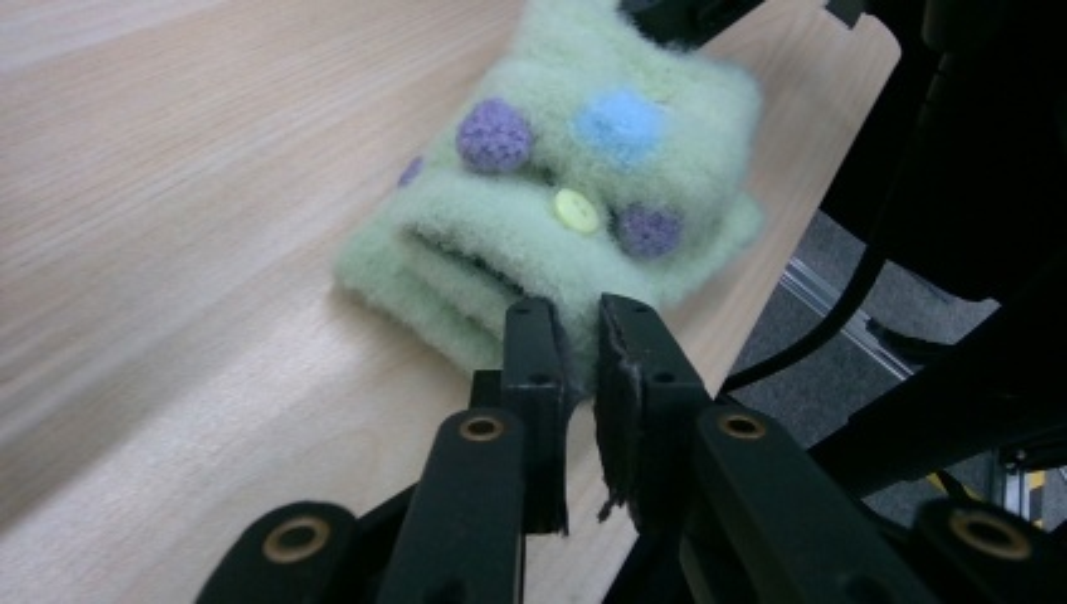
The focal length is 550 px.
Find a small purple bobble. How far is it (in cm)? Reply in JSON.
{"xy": [494, 137], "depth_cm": 9.8}
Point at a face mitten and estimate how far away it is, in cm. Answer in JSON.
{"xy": [567, 200], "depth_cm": 10.2}
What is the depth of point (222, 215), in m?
0.133
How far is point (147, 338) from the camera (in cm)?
11.3
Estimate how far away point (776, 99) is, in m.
0.257
